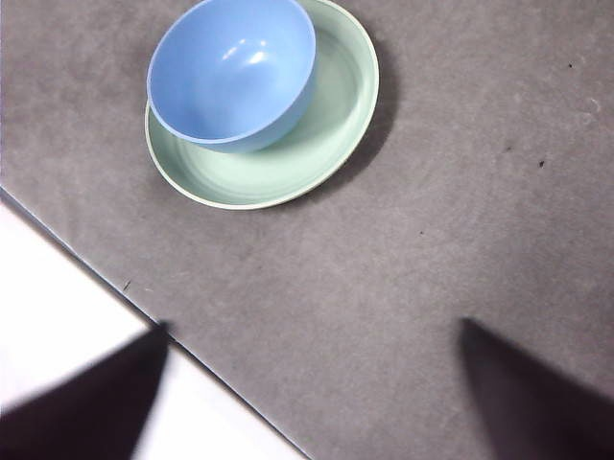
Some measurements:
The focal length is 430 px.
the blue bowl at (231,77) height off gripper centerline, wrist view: 5.9 cm up
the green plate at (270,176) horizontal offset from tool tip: 3.7 cm to the left
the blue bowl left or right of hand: left
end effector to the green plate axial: 23.9 cm
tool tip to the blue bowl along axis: 30.1 cm
